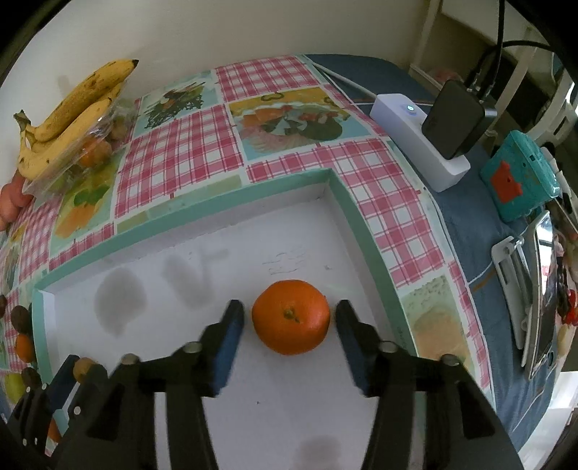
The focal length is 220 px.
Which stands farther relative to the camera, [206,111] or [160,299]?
[206,111]

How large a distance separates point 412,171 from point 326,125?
88 millimetres

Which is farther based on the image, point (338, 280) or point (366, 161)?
point (366, 161)

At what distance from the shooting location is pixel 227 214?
13.7cm

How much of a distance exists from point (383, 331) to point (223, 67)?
0.38 meters

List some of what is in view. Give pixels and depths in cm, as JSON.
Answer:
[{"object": "tangerine", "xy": [291, 316], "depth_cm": 9.6}, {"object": "white tray", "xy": [202, 238], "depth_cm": 14.3}]

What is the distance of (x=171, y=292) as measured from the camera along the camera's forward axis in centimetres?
13.1

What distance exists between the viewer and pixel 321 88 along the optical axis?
0.22 meters

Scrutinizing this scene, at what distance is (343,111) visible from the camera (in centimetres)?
19.5

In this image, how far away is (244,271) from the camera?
13.6 cm

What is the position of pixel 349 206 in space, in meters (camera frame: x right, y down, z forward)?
(0.036, -0.024, 0.125)

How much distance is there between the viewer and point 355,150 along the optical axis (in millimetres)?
165

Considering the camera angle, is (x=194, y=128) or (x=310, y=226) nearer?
(x=310, y=226)

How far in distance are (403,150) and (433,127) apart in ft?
0.14

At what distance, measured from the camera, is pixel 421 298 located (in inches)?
5.25

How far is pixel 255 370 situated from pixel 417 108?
0.28 meters

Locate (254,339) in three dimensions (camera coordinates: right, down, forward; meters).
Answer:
(-0.020, 0.054, 0.122)

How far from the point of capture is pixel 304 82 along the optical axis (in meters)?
0.22
